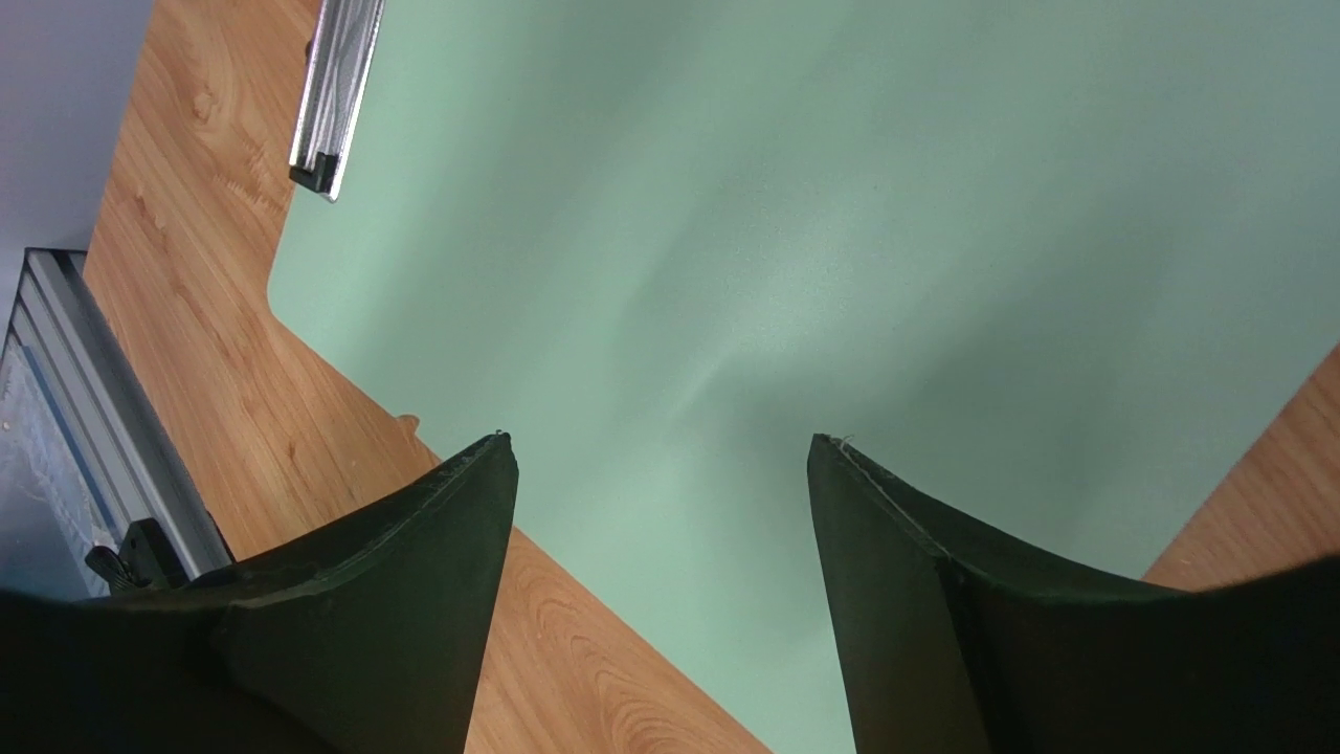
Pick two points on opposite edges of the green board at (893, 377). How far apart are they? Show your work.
Actual size ≈ 28.8 cm
Edge pixels: (349, 377), (1304, 377)
Size in pixels = 1304 - 349 = 955 px
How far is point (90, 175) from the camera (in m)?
0.42
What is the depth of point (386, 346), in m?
0.26
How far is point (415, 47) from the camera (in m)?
0.24
